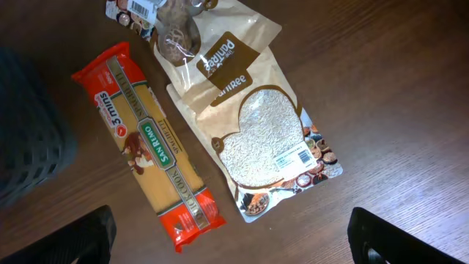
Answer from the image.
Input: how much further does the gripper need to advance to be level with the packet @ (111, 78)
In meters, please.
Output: approx. 0.270 meters
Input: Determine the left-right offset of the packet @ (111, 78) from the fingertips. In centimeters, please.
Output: 17.6 centimeters to the left
